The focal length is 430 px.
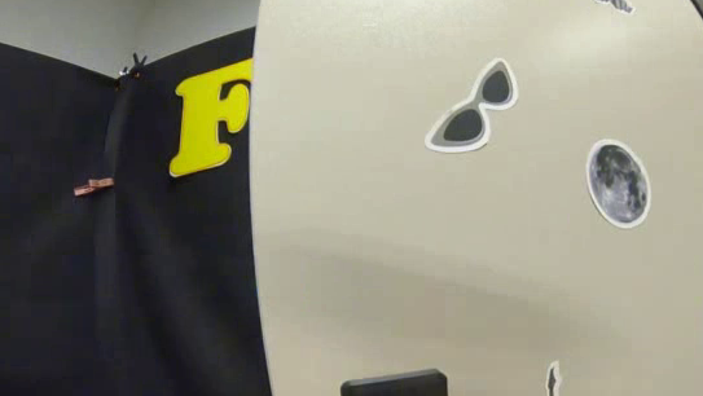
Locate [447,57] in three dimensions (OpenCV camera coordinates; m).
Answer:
(0.038, -0.070, 0.166)

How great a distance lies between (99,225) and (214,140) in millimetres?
339

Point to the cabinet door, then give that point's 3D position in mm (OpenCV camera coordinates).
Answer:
(482, 247), at (49, 20, 148)

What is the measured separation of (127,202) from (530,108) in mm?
883

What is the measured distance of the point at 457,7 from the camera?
0.173 m

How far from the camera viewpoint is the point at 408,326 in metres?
0.142

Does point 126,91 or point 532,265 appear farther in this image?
point 126,91

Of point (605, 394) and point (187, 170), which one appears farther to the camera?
point (187, 170)

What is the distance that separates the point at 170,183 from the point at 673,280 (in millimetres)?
884

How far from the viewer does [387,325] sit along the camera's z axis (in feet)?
0.467

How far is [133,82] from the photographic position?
0.904 meters

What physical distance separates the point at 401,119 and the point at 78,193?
93.4 centimetres

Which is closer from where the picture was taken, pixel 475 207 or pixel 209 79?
pixel 475 207

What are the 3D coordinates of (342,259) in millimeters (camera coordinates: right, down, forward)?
(-3, 25, 148)

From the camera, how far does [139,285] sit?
0.794 metres

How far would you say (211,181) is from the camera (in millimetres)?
832

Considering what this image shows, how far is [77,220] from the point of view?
0.809 m

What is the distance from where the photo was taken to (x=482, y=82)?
0.163m
